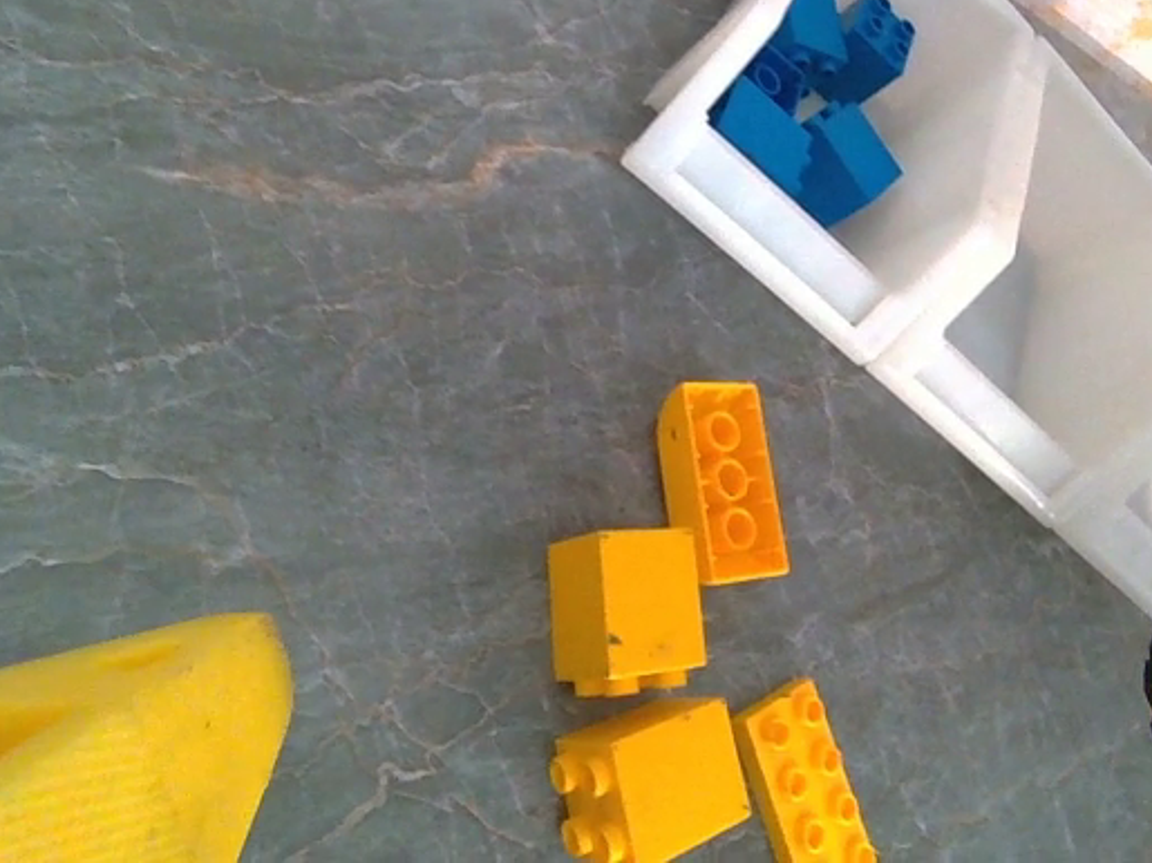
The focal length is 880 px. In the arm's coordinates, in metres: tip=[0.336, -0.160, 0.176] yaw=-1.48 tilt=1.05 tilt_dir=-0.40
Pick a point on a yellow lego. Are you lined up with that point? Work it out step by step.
Yellow lego: pixel (719, 484)
Where the gripper would land if lowered straight down: (293, 696)
Gap right in the image: about 0.113 m
Gap up in the image: about 0.064 m
Image right, in the arm's axes = (cos(yaw), sin(yaw)) = (cos(-1.48), sin(-1.48)) = (0.091, -0.996)
Image up, in the arm's axes = (-sin(yaw), cos(yaw)) = (0.996, 0.091)
Move = gap right * image right + gap up * image up = 0.113 * (0.091, -0.996) + 0.064 * (0.996, 0.091) = (0.074, -0.107) m
Goal = tip + move = (0.336, -0.160) + (0.074, -0.107) = (0.410, -0.267) m
Distance to move = sqrt(0.074^2 + (-0.107)^2) = 0.130 m
Lined up (within 0.02 m)? 0.130 >= 0.02, so no
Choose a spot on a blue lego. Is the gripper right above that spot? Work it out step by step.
Blue lego: pixel (853, 168)
Where the gripper would land if lowered straight down: (293, 696)
Gap right in the image: about 0.171 m
Gap up in the image: about 0.200 m
Image right, in the arm's axes = (cos(yaw), sin(yaw)) = (cos(-1.48), sin(-1.48)) = (0.091, -0.996)
Image up, in the arm's axes = (-sin(yaw), cos(yaw)) = (0.996, 0.091)
Move = gap right * image right + gap up * image up = 0.171 * (0.091, -0.996) + 0.200 * (0.996, 0.091) = (0.215, -0.152) m
Goal = tip + move = (0.336, -0.160) + (0.215, -0.152) = (0.551, -0.312) m
Distance to move = sqrt(0.215^2 + (-0.152)^2) = 0.263 m
Lined up (within 0.02 m)? 0.263 >= 0.02, so no
